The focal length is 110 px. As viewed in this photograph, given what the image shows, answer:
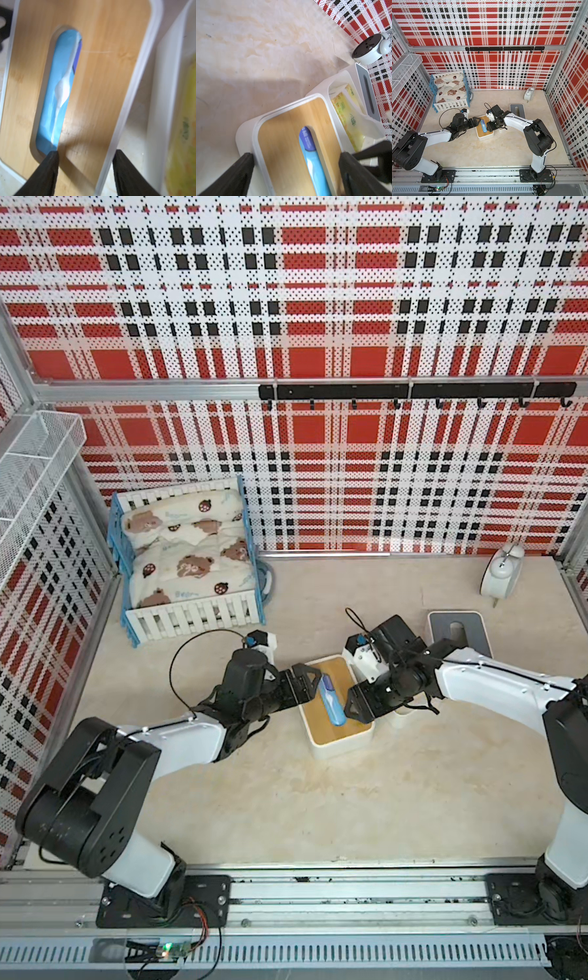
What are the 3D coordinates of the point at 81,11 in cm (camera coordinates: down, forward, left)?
(-6.2, 8.3, 1.3)

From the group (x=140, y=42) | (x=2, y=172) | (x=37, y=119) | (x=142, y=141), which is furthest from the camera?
(x=2, y=172)

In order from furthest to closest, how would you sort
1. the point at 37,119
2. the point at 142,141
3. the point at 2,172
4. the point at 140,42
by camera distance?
the point at 2,172 → the point at 142,141 → the point at 37,119 → the point at 140,42

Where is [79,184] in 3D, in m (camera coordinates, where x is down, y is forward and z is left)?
(0.066, 0.089, 0.015)

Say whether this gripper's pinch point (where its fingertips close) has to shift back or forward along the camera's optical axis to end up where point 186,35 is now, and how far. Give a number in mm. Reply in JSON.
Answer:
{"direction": "forward", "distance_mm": 26}

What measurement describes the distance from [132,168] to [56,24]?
116 millimetres

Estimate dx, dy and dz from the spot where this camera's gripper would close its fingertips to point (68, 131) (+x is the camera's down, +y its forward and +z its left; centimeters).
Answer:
(-2.3, -0.6, 1.3)

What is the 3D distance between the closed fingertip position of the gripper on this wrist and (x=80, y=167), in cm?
0.9

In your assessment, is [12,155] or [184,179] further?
[12,155]

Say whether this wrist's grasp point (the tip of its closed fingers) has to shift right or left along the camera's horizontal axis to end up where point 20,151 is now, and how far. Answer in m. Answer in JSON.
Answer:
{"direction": "left", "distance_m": 0.065}

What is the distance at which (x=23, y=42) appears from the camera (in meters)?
0.095

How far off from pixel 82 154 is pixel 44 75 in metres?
0.072

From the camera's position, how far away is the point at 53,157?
8.0cm

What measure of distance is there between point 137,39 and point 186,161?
81 mm

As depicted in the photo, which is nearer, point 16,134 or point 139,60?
point 139,60

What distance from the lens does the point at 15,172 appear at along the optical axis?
0.340 feet

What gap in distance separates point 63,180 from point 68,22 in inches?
4.85

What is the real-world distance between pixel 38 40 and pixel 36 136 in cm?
8.5

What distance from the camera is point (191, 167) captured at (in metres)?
0.080

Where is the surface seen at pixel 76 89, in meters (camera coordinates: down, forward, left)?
(-0.006, 0.086, 0.018)

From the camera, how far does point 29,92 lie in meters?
0.095

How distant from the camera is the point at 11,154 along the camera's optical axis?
10.2cm

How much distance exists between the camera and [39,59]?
0.304ft

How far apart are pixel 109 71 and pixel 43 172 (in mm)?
76

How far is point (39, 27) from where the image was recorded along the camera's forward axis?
0.091 meters

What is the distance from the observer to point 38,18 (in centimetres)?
9.0
